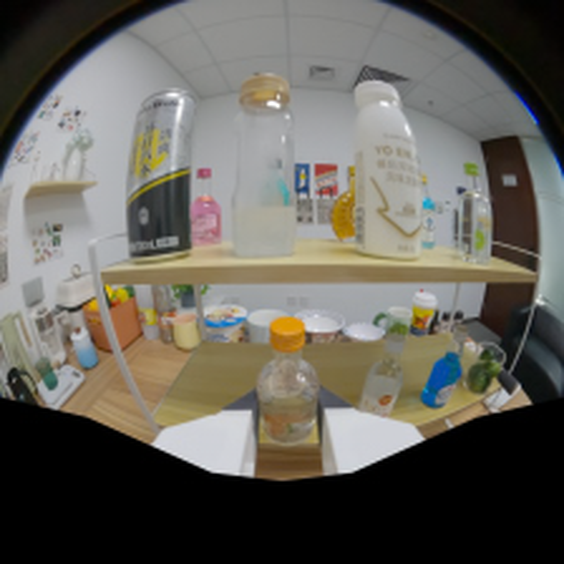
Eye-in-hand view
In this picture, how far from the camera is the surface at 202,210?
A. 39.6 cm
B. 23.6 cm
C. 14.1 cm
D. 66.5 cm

B. 23.6 cm

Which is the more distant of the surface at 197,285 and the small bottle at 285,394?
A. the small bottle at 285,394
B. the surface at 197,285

B. the surface at 197,285

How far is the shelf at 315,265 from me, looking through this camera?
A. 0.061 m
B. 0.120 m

B. 0.120 m

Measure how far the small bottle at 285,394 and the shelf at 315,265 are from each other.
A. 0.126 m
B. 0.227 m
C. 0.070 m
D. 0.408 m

C. 0.070 m

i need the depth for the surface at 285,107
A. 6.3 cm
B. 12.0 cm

B. 12.0 cm

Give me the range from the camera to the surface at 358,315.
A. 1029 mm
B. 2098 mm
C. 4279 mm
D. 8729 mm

B. 2098 mm

